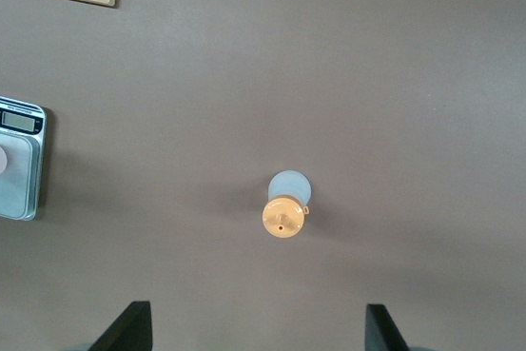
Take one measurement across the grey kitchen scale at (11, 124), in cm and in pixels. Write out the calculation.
Real size: about 20.0 cm
Edges: (12, 100), (12, 219)
Apparent size = 219 - 100 = 119 px
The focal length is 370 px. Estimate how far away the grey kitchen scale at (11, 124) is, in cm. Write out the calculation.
Distance = focal length * real size / apparent size = 370 * 20.0 / 119 = 62.2 cm
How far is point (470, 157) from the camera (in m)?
0.591
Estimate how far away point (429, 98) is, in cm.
57.7
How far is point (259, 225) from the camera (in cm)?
63.5
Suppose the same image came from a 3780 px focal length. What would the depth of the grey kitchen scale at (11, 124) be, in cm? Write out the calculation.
Distance = focal length * real size / apparent size = 3780 * 20.0 / 119 = 635.3 cm
